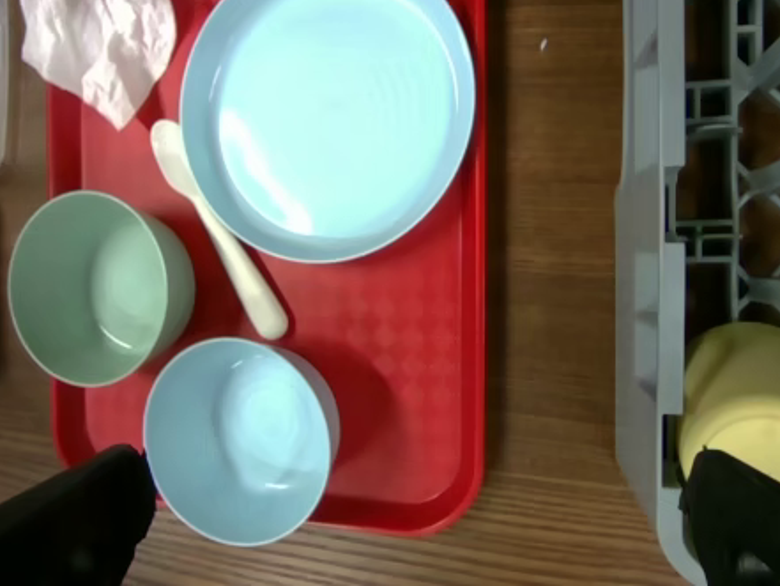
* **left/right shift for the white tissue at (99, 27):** Left by 20 centimetres
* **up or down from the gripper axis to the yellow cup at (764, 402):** Down
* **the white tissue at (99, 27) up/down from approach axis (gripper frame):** Up by 6 centimetres
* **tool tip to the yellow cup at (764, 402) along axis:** 9 centimetres
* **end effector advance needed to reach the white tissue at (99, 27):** 32 centimetres
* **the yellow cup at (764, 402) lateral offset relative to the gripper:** Right by 13 centimetres
